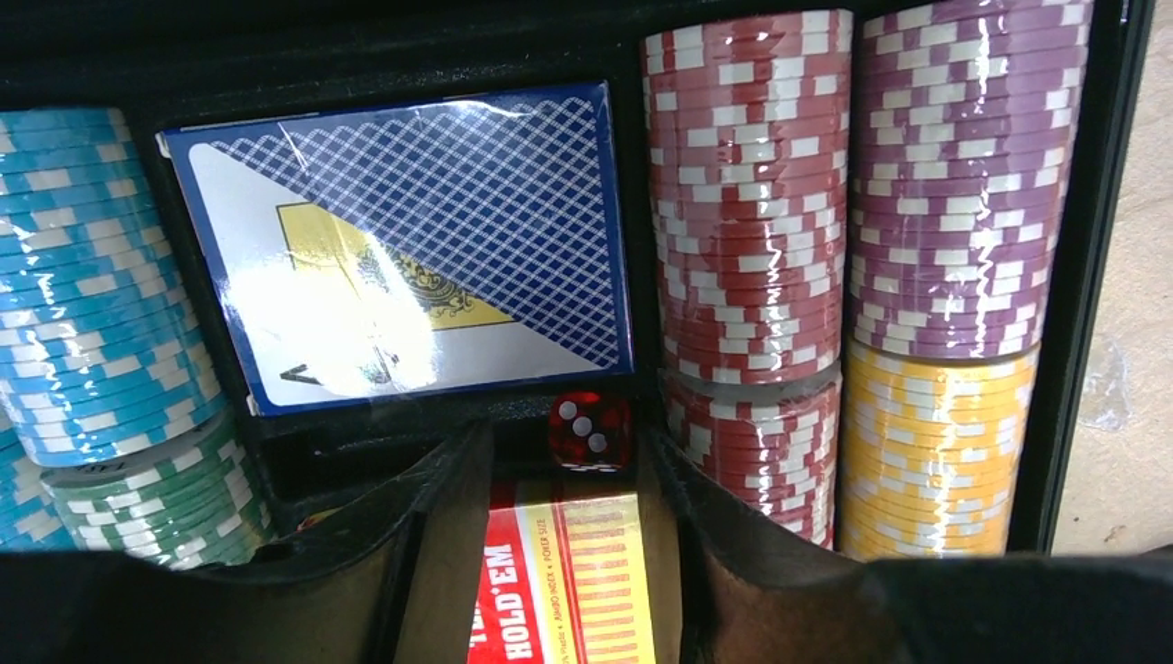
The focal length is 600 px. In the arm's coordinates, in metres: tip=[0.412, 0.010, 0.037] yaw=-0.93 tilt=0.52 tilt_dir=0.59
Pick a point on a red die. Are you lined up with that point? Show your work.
Red die: at (588, 415)
Spot straight below the gripper: (563, 434)
Error right in the picture ≈ 0.005 m
Error up in the picture ≈ 0.007 m
Picture right, in the arm's axes = (cos(yaw), sin(yaw)) = (cos(-0.93), sin(-0.93)) = (0.598, -0.802)
Picture up, in the arm's axes = (-sin(yaw), cos(yaw)) = (0.802, 0.598)
Move = error right × picture right + error up × picture up = 0.005 × (0.598, -0.802) + 0.007 × (0.802, 0.598) = (0.009, 0.000) m
Goal = tip + move = (0.412, 0.010) + (0.009, 0.000) = (0.421, 0.010) m
Length of the move = √(0.009² + 0.000²) = 0.009 m
Lined up (within 0.02 m)? 0.009 < 0.02, so yes
